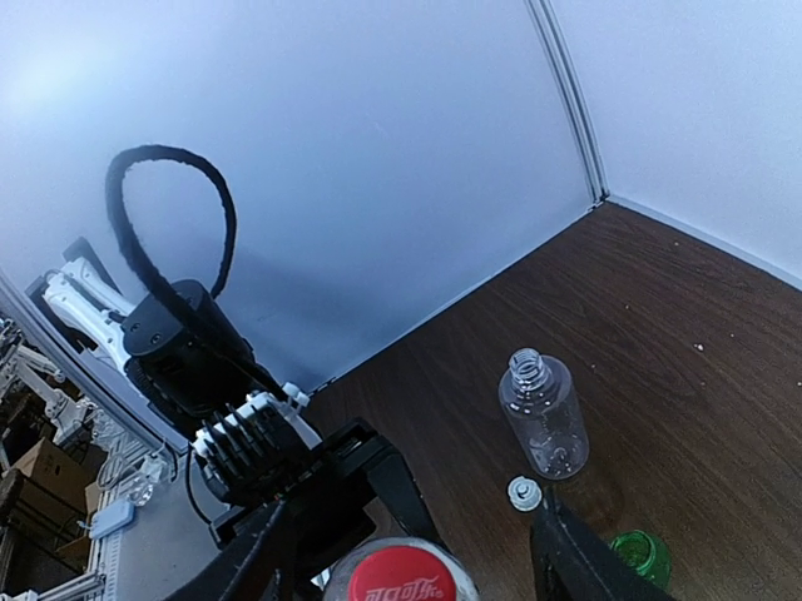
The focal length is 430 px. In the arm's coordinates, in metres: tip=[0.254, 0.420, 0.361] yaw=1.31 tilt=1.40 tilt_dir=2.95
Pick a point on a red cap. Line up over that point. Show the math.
Red cap: pixel (401, 580)
Where the gripper would land: (441, 549)
Gap right in the image ≈ -0.010 m
Gap up in the image ≈ -0.009 m
Image right, in the arm's axes = (cos(yaw), sin(yaw)) = (cos(1.31), sin(1.31)) = (0.258, 0.966)
Image up, in the arm's axes = (-sin(yaw), cos(yaw)) = (-0.966, 0.258)
Move = gap right × image right + gap up × image up = -0.010 × (0.258, 0.966) + (-0.009) × (-0.966, 0.258) = (0.006, -0.012) m
New position = tip + move = (0.254, 0.420) + (0.006, -0.012) = (0.260, 0.408) m
Length of the move = √(0.006² + (-0.012)²) = 0.013 m
Lined up already (within 0.02 m)? 0.013 < 0.02, so yes
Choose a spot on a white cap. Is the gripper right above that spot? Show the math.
White cap: pixel (524, 493)
Where the gripper would land: (441, 549)
Gap right in the image ≈ -0.016 m (measured parallel to the ground, though from here the point appears right of the landing spot)
Gap up in the image ≈ 0.170 m
Image right, in the arm's axes = (cos(yaw), sin(yaw)) = (cos(1.31), sin(1.31)) = (0.258, 0.966)
Image up, in the arm's axes = (-sin(yaw), cos(yaw)) = (-0.966, 0.258)
Move = gap right × image right + gap up × image up = -0.016 × (0.258, 0.966) + 0.170 × (-0.966, 0.258) = (-0.168, 0.028) m
New position = tip + move = (0.254, 0.420) + (-0.168, 0.028) = (0.086, 0.448) m
Length of the move = √((-0.168)² + 0.028²) = 0.170 m
Lined up (within 0.02 m)? 0.170 ≥ 0.02, so no
